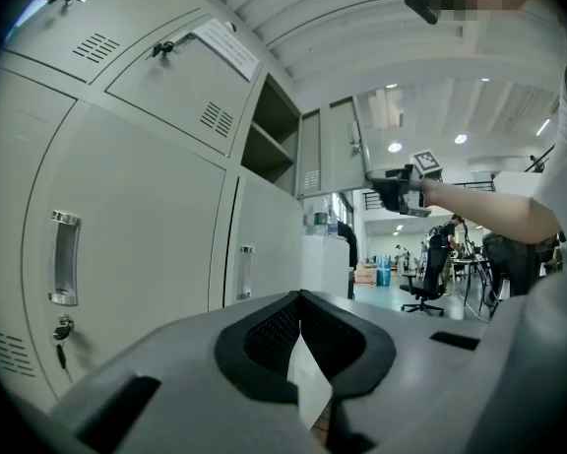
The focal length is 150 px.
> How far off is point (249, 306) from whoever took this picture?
8.8 centimeters
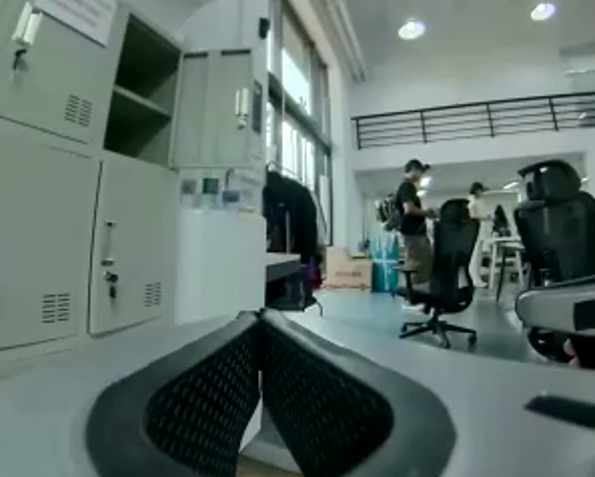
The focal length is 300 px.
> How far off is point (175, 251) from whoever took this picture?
89.9 centimeters
